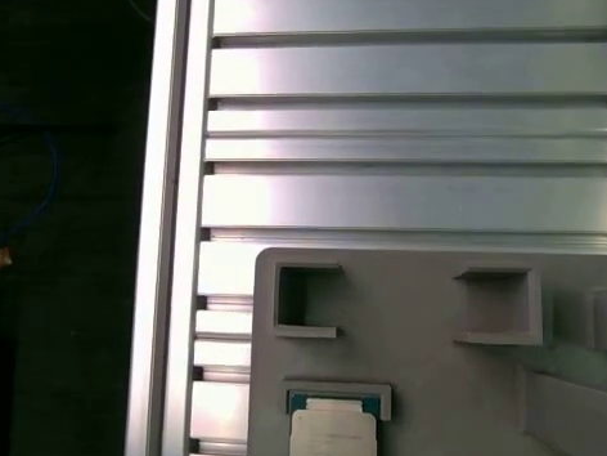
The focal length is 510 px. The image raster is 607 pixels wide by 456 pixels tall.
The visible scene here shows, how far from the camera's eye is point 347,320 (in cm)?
27.4

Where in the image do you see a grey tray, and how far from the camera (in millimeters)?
(440, 372), 264 millimeters

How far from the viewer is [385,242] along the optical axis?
287mm

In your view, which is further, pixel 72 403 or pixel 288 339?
pixel 72 403

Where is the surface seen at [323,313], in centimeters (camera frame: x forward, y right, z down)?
(27.5, 1.1, 4.7)

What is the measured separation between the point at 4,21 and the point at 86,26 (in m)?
0.225

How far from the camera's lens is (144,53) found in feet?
4.064

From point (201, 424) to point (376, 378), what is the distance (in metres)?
0.101

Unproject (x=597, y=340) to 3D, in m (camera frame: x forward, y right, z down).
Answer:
(0.255, 0.149, 0.057)

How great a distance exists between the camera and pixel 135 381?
0.282 meters

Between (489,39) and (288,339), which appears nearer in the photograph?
(288,339)

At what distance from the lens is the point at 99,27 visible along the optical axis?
49.76 inches

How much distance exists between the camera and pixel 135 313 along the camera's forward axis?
0.290m

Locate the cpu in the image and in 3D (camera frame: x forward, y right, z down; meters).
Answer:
(332, 451), at (0.249, 0.014, 0.111)

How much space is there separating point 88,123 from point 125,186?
7.42 inches

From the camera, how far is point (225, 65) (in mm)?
313

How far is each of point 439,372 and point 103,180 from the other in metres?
1.086

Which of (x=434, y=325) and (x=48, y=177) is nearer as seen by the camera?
(x=434, y=325)

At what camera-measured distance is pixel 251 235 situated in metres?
0.296
